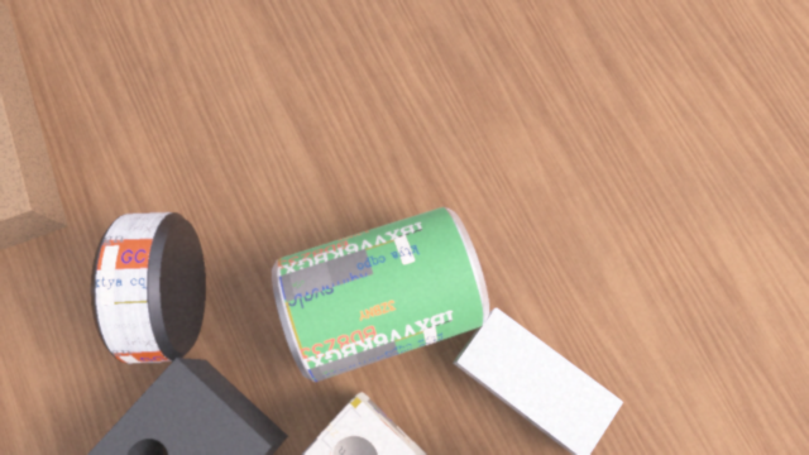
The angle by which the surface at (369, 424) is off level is 0 deg.
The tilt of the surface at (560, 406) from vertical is 90 deg.
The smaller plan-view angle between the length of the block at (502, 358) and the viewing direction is 56 deg.
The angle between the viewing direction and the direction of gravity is 14 deg.
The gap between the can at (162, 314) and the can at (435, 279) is 2.0 in.
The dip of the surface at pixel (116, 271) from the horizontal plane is 3 deg.
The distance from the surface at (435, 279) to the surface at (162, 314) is 5.6 in.
